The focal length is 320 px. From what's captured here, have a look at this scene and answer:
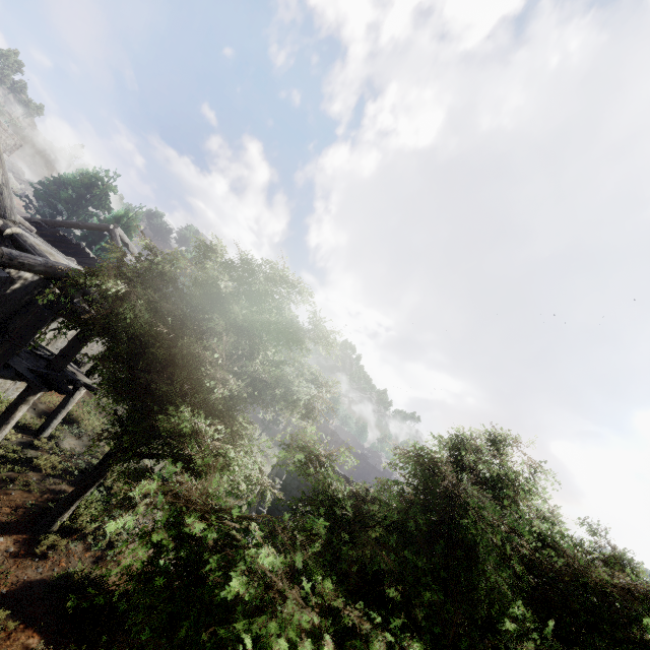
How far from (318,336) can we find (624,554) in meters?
8.80

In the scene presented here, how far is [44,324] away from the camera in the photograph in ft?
29.2

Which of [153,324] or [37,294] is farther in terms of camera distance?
[37,294]

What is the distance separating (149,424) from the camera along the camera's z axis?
6648 mm

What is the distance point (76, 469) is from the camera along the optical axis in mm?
11078

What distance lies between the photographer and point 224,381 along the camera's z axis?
6992 mm

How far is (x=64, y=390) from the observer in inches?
399

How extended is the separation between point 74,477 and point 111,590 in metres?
4.18

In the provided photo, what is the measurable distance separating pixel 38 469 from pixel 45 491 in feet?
3.34

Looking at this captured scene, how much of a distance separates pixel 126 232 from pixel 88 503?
980 inches

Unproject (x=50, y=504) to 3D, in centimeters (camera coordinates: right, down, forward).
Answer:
(-798, 521, 944)

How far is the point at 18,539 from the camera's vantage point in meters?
8.12

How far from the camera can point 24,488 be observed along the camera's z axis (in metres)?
9.46

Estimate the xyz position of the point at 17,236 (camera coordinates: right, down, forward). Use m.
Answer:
(-8.74, -2.53, 9.24)

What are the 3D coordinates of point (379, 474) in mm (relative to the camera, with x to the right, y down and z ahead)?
(9357, 25798, 55969)

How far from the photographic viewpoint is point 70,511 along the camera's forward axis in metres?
8.87

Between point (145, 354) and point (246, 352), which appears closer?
point (145, 354)

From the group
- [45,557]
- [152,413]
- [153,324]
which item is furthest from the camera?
[45,557]

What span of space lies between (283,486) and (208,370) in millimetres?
12453

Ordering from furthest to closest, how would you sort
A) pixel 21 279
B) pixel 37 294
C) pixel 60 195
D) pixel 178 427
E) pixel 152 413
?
pixel 60 195, pixel 37 294, pixel 21 279, pixel 152 413, pixel 178 427

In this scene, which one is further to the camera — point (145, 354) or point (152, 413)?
point (145, 354)

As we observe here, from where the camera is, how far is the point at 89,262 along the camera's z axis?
74.3 ft

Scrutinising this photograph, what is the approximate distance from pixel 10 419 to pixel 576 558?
14248mm
